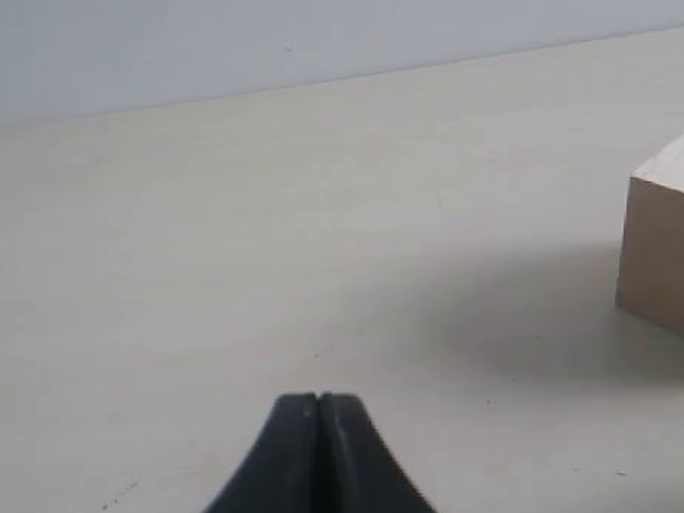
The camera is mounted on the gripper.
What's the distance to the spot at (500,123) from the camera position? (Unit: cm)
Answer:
55.3
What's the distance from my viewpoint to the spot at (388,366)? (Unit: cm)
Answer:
36.5
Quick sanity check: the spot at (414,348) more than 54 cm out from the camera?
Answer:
no
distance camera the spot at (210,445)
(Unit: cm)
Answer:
33.8
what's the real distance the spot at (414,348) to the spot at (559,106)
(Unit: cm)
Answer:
27.9
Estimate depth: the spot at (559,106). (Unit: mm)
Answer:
561
